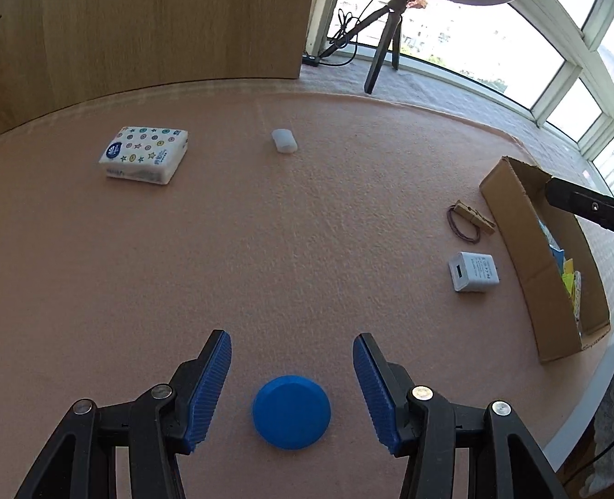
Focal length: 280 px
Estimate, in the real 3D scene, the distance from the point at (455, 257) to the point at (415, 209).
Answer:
approximately 2.6 inches
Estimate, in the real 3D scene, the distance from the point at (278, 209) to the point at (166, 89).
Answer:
approximately 10.3 inches
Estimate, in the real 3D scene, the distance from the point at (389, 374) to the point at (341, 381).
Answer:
approximately 4.3 inches
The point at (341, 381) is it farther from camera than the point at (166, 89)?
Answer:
no
